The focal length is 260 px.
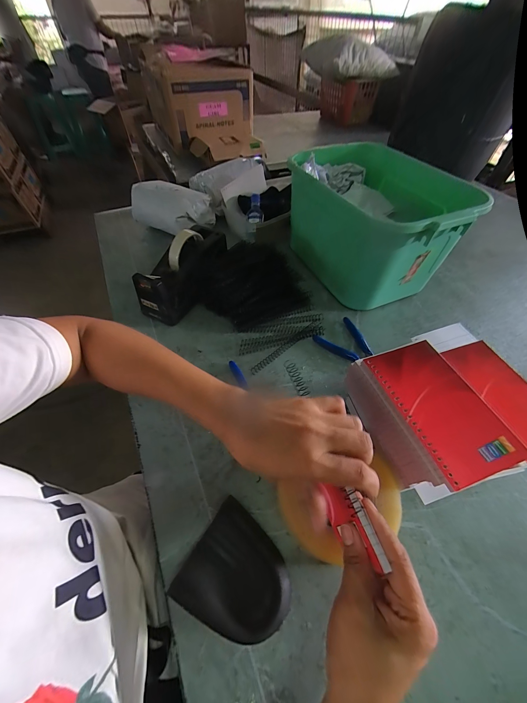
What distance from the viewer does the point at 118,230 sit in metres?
0.742

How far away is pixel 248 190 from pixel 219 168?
0.108 m

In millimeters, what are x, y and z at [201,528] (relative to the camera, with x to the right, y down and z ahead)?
(-72, 205, 302)

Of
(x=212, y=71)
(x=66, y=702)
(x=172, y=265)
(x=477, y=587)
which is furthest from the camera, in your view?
(x=212, y=71)

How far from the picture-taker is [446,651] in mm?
247

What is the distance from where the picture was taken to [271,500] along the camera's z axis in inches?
12.63

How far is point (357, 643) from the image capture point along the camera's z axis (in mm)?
167

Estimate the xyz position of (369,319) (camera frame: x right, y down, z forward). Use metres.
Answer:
(0.212, -0.064, 0.521)

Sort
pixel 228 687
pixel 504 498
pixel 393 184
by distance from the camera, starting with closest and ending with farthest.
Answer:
pixel 228 687 → pixel 504 498 → pixel 393 184

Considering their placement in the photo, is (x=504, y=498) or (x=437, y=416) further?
(x=504, y=498)

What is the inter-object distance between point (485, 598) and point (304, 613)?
18.8cm

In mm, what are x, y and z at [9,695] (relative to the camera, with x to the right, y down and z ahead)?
(-135, 183, 139)

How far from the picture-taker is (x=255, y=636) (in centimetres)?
23.7

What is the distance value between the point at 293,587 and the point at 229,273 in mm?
444

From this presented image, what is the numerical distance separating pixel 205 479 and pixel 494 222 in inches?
40.23

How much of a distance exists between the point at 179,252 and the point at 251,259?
0.133 metres

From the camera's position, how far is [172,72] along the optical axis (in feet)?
4.060

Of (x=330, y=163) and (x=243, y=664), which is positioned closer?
(x=243, y=664)

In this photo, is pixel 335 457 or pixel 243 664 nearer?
pixel 335 457

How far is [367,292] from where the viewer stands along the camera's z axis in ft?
1.605

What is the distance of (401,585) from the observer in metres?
0.178

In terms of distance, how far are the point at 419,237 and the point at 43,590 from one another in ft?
1.812

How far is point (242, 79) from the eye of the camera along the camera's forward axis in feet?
4.489
